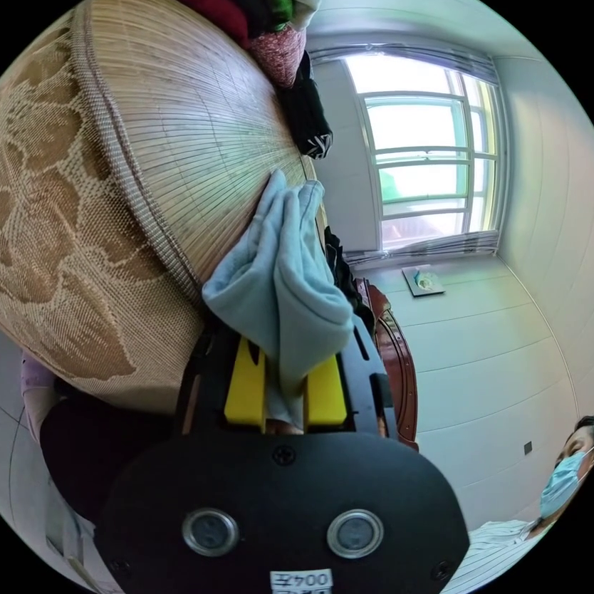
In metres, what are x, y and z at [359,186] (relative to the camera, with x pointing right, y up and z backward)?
(1.212, 2.111, -3.408)

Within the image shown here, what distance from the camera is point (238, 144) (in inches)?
11.60

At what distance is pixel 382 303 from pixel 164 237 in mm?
4010

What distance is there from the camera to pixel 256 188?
1.185 ft

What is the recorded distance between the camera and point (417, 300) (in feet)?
11.882

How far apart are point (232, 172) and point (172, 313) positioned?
9.25 inches

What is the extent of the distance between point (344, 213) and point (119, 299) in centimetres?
419.4

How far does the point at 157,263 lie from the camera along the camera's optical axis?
143 millimetres

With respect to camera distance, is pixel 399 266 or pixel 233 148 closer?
pixel 233 148

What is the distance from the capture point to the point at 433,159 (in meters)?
2.820

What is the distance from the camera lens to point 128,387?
17.0cm

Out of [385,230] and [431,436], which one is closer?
[431,436]

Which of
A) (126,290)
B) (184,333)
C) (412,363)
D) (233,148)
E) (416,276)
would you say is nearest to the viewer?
(126,290)

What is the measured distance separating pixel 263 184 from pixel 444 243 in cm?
489.8

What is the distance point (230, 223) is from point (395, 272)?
4741mm

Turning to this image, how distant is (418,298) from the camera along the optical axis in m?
3.650

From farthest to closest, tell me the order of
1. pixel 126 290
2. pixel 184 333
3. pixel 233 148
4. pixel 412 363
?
pixel 412 363
pixel 233 148
pixel 184 333
pixel 126 290

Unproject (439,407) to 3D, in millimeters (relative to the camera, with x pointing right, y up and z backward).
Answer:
(2109, -1588, -2216)

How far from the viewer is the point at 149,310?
5.74 inches

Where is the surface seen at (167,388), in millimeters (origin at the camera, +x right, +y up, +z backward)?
(-157, -111, -196)

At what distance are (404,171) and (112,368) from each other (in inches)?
182.18

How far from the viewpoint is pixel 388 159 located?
10.178 feet

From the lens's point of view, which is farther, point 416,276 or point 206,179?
point 416,276
